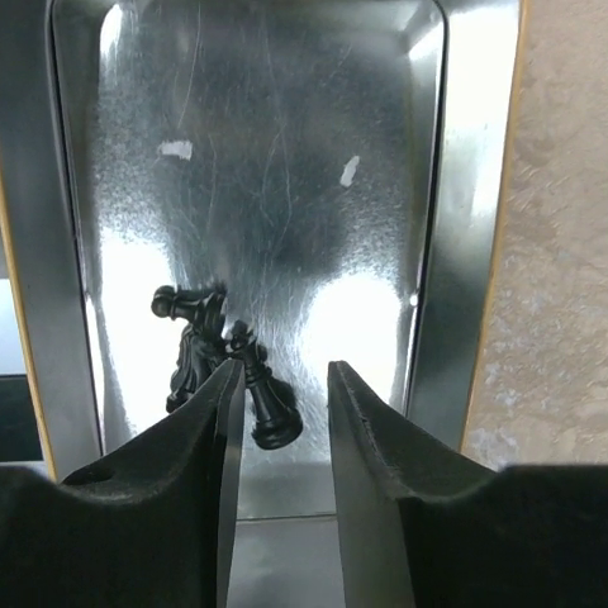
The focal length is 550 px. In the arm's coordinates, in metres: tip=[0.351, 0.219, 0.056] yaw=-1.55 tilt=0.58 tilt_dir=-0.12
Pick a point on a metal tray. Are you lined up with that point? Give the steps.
Metal tray: at (468, 190)
Where the gripper would land: (276, 318)
Gap right in the picture ≈ 0.055 m
Gap up in the picture ≈ 0.045 m
Picture right, in the arm's axes = (cos(yaw), sin(yaw)) = (cos(-1.55), sin(-1.55)) = (0.021, -1.000)
Picture up, in the arm's axes = (-sin(yaw), cos(yaw)) = (1.000, 0.021)
Move = gap right · picture right + gap up · picture up = 0.055 · (0.021, -1.000) + 0.045 · (1.000, 0.021) = (0.046, -0.054) m
Goal = tip + move = (0.351, 0.219) + (0.046, -0.054) = (0.397, 0.165) m
Length of the move = √(0.046² + (-0.054)²) = 0.071 m
Lined up (within 0.02 m)? 0.071 ≥ 0.02, so no
